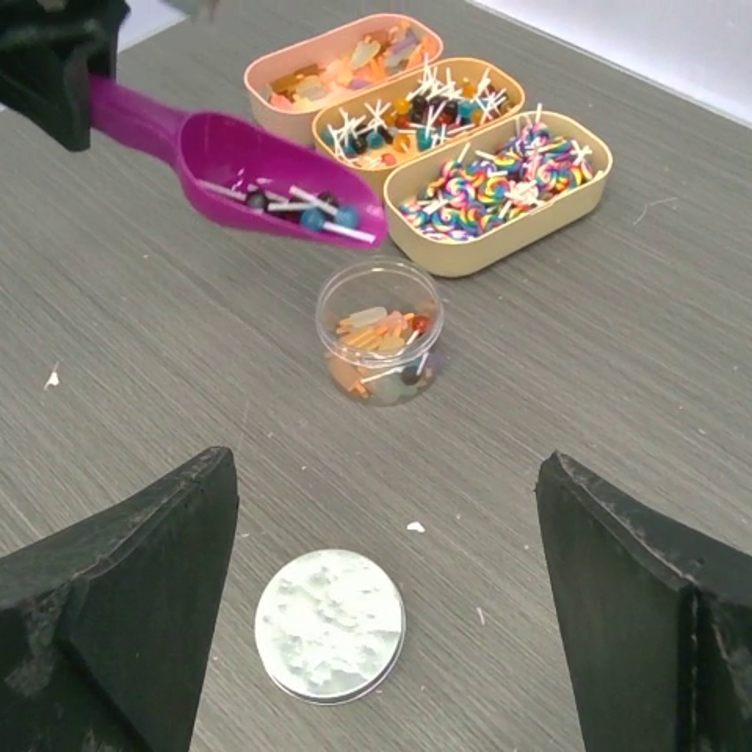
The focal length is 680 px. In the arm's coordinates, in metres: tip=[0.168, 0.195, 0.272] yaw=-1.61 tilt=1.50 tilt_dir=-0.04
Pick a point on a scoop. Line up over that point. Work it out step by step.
Scoop: pixel (267, 165)
Where the gripper would land: (397, 702)
Error right in the picture ≈ -0.071 m
Error up in the picture ≈ 0.247 m
Picture right, in the arm's axes = (cos(yaw), sin(yaw)) = (cos(-1.61), sin(-1.61)) = (-0.039, -0.999)
Picture up, in the arm's axes = (-sin(yaw), cos(yaw)) = (0.999, -0.039)
Move = error right × picture right + error up × picture up = -0.071 × (-0.039, -0.999) + 0.247 × (0.999, -0.039) = (0.250, 0.061) m
Target = tip + move = (0.168, 0.195) + (0.250, 0.061) = (0.418, 0.256) m
Length of the move = √(0.250² + 0.061²) = 0.257 m
Lined up to begin with (within 0.02 m)? 0.257 ≥ 0.02, so no
